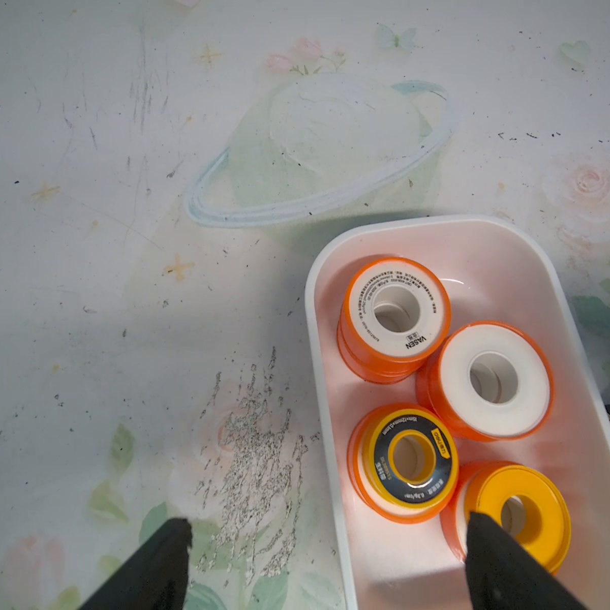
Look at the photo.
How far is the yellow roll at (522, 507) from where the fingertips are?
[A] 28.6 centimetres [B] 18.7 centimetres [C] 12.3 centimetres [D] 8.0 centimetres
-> [B]
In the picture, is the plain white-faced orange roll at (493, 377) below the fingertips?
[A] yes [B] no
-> [B]
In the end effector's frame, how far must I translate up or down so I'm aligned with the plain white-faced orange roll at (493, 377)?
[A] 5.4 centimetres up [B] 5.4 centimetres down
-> [B]
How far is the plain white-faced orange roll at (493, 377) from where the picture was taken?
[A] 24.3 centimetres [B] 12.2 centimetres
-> [A]
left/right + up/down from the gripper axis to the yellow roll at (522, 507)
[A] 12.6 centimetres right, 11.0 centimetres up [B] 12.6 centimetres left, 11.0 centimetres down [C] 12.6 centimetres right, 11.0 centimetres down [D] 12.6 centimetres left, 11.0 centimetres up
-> [C]
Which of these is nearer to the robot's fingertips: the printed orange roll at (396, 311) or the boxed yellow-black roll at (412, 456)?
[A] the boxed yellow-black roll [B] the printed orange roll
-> [A]
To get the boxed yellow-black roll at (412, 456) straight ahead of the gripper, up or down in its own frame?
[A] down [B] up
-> [A]
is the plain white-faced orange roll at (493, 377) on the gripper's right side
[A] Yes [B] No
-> [A]
